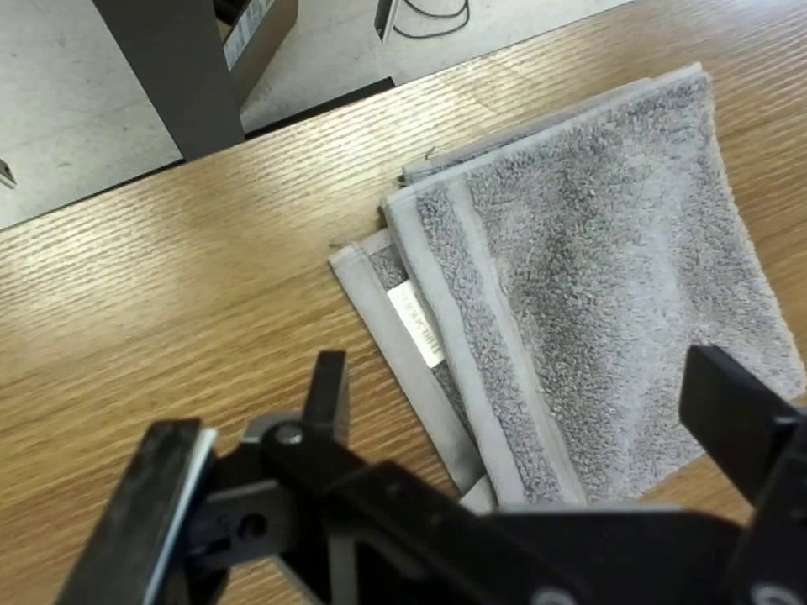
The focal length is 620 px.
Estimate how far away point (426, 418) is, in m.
0.273
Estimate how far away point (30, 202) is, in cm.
93.2
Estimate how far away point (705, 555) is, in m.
0.086
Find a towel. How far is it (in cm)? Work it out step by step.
Position in the image: (599, 278)
Opposite edges: (539, 129), (673, 472)
Size in the image = sqrt((673 - 539)**2 + (472 - 129)**2) = 368 px
Real size ~ 16.6 cm
Distance = focal length * real size / size in the image = 620 * 16.6 / 368 = 28.0 cm
